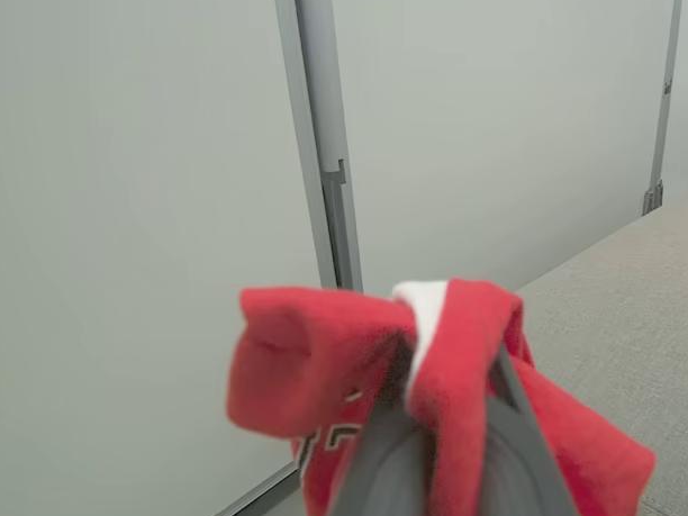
The range from the camera to the point at (588, 322) is 55.9 cm.
The point at (322, 160) sits 76.6 cm from the camera.
Along the optical axis, the point at (497, 241) is offset behind the point at (268, 240) by 31.0 cm.
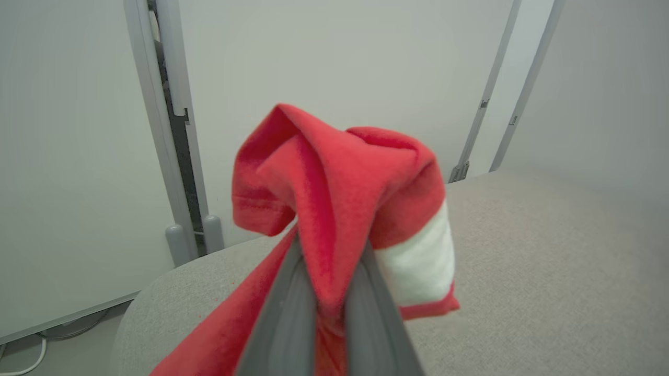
The range from the camera to the point at (539, 363) is 25.1 cm.
The seat at (522, 271) sits 36.3 cm from the camera.
Along the optical axis, the point at (415, 103) is offset behind the point at (104, 86) by 40.7 cm.
